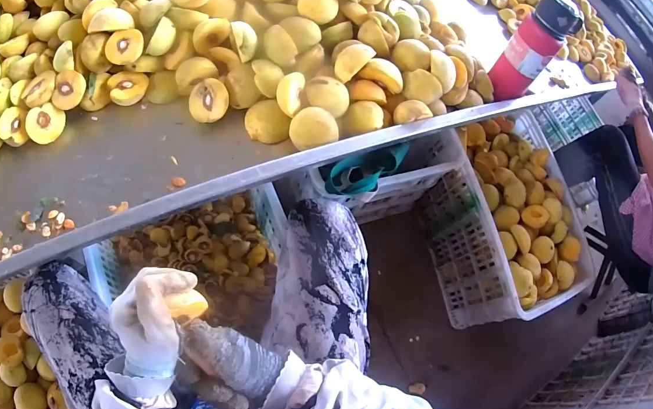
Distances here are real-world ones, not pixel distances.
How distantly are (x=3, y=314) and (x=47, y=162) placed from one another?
0.34m

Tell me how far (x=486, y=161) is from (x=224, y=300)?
0.67 m

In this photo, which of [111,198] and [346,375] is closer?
[346,375]

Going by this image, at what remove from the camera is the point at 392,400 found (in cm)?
34.1

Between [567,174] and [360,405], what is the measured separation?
915mm

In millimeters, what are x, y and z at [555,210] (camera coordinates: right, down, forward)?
(553, 3, 734)

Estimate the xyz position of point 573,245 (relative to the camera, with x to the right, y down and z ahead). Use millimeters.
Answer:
(615, 87, 727)

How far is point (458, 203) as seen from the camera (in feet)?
2.63

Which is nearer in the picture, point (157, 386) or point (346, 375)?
point (157, 386)

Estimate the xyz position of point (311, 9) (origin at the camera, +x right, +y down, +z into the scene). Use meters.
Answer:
(-0.015, -0.298, 0.493)

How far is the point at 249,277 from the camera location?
661mm

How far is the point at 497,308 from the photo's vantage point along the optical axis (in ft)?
2.27

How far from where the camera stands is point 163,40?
1.483ft

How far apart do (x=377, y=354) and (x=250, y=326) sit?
1.072ft

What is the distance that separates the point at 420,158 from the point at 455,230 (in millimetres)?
188

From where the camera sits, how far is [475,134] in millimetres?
841

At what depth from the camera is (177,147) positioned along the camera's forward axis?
18.40 inches

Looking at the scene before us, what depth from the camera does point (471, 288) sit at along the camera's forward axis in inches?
31.02

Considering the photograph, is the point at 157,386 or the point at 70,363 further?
the point at 70,363

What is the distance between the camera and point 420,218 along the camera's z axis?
0.92 m

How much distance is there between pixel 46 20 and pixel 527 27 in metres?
0.83
